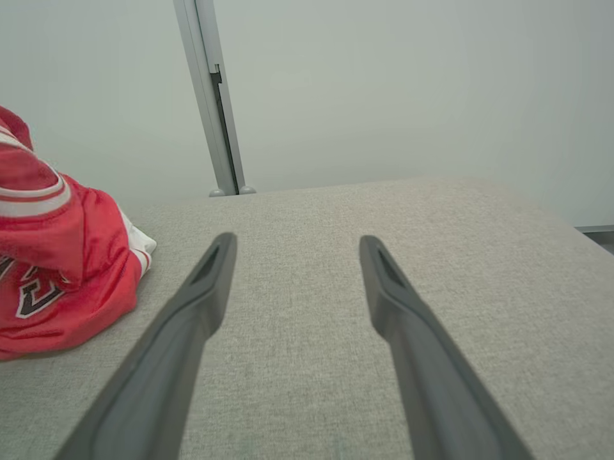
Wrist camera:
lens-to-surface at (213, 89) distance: 61.3 cm
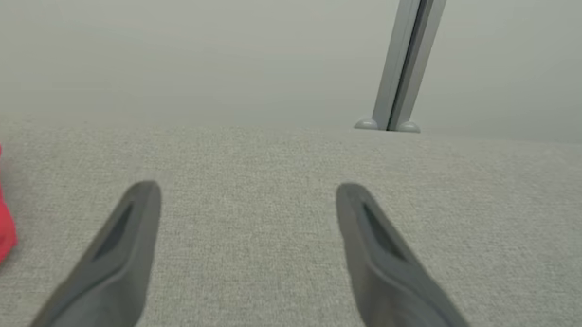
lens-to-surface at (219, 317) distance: 23.2 cm
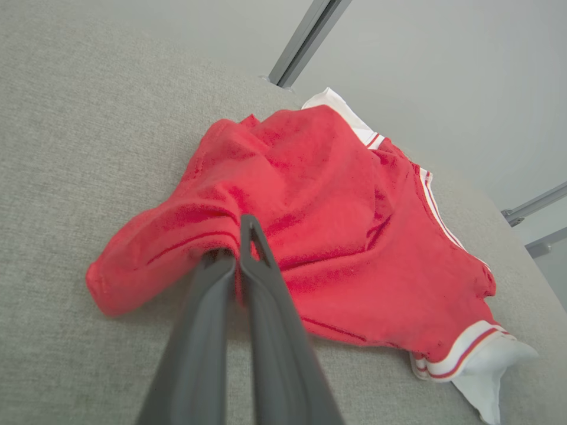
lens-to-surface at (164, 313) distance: 15.1 cm
